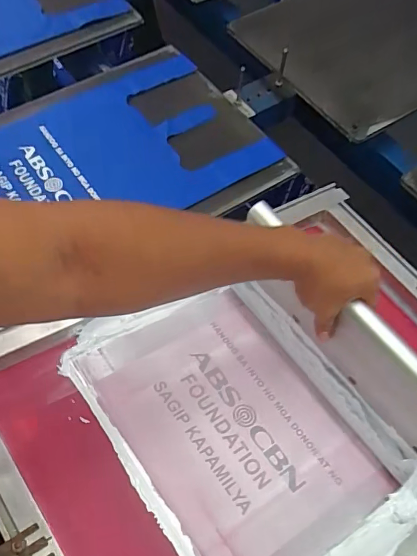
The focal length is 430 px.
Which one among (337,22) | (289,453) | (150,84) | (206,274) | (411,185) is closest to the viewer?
(206,274)

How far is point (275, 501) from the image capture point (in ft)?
1.416

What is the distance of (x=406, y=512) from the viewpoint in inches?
17.36

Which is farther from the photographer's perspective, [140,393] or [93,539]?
[140,393]

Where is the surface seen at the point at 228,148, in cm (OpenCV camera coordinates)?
(3.1, -21.0, 83.7)

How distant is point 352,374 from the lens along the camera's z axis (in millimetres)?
497

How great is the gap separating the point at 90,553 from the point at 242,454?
0.195m

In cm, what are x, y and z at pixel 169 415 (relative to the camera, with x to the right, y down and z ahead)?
(-4.6, 16.8, 47.6)

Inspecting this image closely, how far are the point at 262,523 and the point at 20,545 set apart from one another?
245mm

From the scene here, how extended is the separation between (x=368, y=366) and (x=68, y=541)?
372 millimetres

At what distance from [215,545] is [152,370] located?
21.4 centimetres

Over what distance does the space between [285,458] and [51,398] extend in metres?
0.281

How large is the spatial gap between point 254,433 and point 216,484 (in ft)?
0.253

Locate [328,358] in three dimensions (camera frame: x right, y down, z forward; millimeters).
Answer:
(146, 108, 522)

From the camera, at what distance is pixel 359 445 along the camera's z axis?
496mm

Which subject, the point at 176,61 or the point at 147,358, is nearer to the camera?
the point at 147,358

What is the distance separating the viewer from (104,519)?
392 millimetres

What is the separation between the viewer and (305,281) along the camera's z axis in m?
0.422

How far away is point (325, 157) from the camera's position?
98.5 cm

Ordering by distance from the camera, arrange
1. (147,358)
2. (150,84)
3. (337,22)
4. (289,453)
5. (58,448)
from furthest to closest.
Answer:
1. (337,22)
2. (150,84)
3. (147,358)
4. (289,453)
5. (58,448)

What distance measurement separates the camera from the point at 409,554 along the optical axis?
397 mm

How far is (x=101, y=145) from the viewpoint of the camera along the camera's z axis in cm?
83.7

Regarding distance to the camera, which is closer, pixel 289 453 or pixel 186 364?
pixel 289 453
